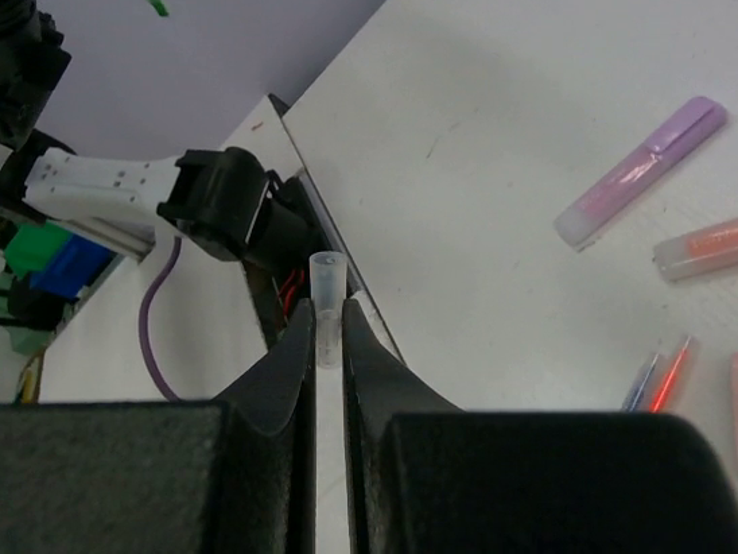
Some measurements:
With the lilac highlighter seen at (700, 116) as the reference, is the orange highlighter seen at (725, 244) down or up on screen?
down
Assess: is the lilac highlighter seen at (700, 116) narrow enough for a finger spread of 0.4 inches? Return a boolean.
false
